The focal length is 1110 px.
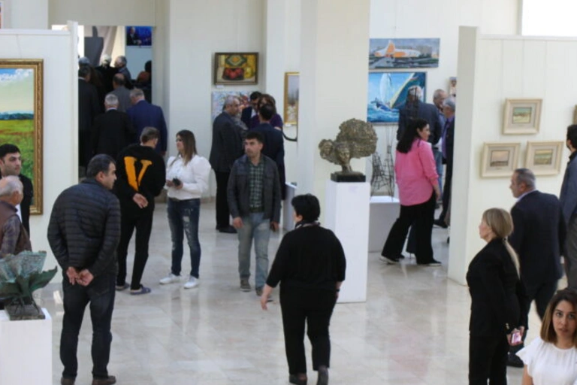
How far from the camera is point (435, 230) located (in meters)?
15.8

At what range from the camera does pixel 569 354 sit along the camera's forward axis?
533cm

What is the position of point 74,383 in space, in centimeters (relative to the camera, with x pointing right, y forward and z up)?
(-165, 849, -146)

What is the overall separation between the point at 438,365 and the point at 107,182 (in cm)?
322

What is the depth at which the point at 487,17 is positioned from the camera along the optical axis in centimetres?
1948

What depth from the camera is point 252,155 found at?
36.7 feet

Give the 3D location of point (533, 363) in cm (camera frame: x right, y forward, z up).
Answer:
(120, 542, -83)

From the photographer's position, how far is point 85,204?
8.01 m

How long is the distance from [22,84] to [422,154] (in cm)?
461

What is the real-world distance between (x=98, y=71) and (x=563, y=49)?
907cm

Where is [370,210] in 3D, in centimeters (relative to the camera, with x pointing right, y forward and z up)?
(105, 1421, -24)

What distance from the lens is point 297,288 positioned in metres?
8.18

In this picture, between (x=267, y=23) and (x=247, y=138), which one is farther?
(x=267, y=23)

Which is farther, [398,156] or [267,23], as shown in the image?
[267,23]

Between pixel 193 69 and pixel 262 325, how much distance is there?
8.22 m

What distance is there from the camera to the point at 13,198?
8.18 meters

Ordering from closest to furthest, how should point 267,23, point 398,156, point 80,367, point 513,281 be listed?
1. point 513,281
2. point 80,367
3. point 398,156
4. point 267,23

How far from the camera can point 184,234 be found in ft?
44.9

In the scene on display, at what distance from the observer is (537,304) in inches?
359

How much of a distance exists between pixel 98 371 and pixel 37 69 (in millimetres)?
4055

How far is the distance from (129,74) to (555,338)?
1538cm

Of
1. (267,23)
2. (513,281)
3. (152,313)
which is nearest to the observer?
(513,281)

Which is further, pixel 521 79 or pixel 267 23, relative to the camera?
pixel 267 23
